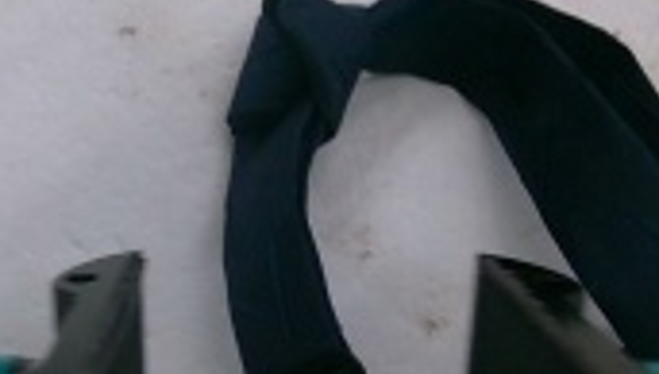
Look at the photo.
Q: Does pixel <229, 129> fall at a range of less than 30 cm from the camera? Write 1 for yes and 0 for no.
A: 1
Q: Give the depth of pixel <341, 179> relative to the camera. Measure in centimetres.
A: 14
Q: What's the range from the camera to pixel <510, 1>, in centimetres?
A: 14
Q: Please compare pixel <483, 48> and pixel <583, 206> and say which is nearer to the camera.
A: pixel <583, 206>
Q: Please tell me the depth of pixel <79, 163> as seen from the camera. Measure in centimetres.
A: 14
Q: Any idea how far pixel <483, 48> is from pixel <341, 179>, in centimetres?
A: 3
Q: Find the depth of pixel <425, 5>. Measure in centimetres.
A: 14
